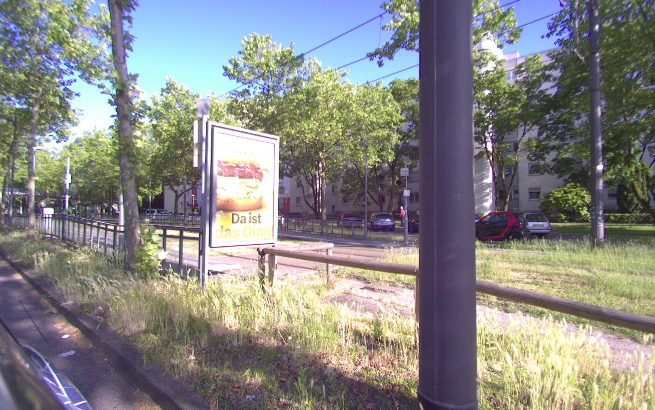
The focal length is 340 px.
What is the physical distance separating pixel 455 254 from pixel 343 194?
1527 inches

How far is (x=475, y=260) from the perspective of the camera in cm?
961

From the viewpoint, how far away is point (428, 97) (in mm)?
2021

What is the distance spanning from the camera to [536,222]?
48.7 feet

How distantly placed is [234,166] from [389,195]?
39.4m

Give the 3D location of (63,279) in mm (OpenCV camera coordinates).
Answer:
(-4837, 1366, 6350)

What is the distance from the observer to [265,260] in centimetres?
974

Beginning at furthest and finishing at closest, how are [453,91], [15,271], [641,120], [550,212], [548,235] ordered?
1. [550,212]
2. [641,120]
3. [548,235]
4. [15,271]
5. [453,91]

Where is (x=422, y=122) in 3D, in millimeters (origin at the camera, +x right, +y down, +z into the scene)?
(617, -484, 2095)

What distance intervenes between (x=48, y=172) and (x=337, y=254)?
2951 inches

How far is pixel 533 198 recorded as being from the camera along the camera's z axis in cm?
3821

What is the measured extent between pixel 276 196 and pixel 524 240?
433 inches

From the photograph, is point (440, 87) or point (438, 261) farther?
point (438, 261)

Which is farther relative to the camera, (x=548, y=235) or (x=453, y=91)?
(x=548, y=235)

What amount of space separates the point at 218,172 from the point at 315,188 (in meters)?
40.2

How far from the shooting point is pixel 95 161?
1811 inches

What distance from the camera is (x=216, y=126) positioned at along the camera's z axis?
17.9 ft

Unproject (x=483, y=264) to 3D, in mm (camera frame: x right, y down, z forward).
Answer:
(3968, 1443, 8372)

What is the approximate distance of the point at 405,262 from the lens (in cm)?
871

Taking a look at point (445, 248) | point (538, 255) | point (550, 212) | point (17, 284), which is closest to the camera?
point (17, 284)

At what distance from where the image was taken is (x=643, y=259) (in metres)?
8.36

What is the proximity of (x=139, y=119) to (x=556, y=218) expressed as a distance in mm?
36869

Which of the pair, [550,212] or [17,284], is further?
[550,212]
